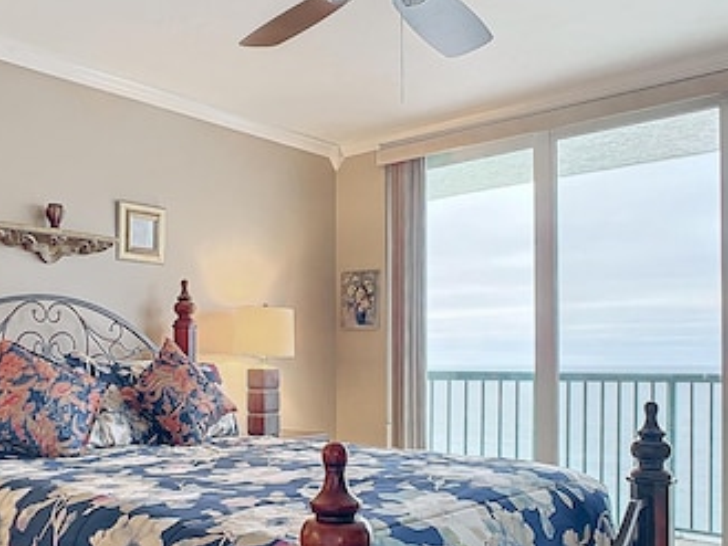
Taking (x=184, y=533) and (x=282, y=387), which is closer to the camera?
(x=184, y=533)

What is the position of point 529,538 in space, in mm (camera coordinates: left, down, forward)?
(-422, 688, 2037)

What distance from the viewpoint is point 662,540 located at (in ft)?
8.30

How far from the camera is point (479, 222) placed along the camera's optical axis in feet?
16.4

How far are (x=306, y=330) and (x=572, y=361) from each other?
1.69m

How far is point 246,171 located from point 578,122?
1.90m

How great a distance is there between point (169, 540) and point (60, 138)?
2.72 metres

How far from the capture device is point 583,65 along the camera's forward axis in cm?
419

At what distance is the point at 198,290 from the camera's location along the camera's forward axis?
14.5ft

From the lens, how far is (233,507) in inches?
72.3

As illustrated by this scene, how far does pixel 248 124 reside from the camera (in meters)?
4.84

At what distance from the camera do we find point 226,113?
4.66m

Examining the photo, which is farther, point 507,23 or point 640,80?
point 640,80

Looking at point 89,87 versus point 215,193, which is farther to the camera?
point 215,193

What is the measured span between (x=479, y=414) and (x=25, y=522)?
3.57 meters

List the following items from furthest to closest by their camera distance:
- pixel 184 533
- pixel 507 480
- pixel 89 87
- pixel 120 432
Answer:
pixel 89 87, pixel 120 432, pixel 507 480, pixel 184 533

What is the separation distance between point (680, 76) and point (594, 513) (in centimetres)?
264

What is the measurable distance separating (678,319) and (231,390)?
96.5 inches

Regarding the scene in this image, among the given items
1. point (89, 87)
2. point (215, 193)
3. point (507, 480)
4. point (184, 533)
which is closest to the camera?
point (184, 533)

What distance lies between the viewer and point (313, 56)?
3.88 m

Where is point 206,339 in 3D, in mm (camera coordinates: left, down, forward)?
(920, 387, 4448)

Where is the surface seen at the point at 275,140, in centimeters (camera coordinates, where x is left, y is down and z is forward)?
(58, -84, 504)

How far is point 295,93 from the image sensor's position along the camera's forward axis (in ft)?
14.5
